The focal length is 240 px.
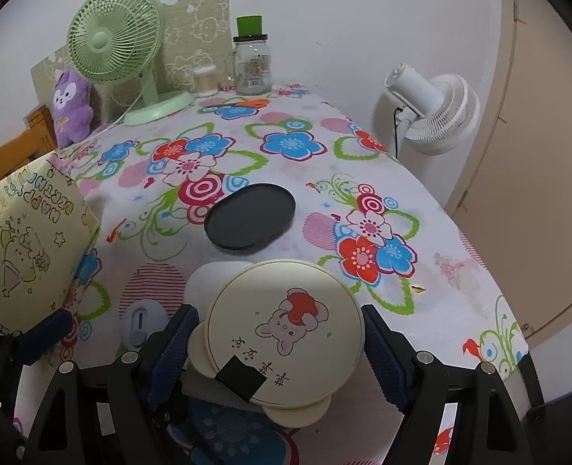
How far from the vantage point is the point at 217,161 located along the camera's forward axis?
0.263 metres

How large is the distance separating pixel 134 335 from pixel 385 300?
16.4 centimetres

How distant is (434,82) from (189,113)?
67.6 cm

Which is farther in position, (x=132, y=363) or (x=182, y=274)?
(x=182, y=274)

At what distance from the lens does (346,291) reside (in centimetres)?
11.2

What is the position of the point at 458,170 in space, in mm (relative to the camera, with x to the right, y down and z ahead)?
(880, -324, 974)

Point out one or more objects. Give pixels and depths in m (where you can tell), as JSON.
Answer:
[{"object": "cotton swab tub", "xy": [204, 79], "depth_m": 0.449}, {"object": "white fan", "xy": [432, 108], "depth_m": 0.507}, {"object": "green fan", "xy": [110, 34]}, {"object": "glass jar", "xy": [251, 65]}, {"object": "flowered tablecloth", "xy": [357, 152], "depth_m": 0.279}, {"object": "dark round lid", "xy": [250, 214], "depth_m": 0.180}]

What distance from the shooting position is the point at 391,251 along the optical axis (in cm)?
17.5

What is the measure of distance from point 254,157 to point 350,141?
0.133 metres

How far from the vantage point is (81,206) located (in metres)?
0.166

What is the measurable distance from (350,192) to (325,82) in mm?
550

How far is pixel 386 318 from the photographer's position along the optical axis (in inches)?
5.44

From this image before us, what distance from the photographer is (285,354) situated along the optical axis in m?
0.091

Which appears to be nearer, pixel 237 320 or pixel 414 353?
pixel 414 353

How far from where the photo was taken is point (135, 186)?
237 mm

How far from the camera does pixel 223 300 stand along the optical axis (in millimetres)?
108

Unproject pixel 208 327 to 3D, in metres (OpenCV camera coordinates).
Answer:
(-0.035, 0.042, 0.099)

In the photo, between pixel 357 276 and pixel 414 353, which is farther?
pixel 357 276
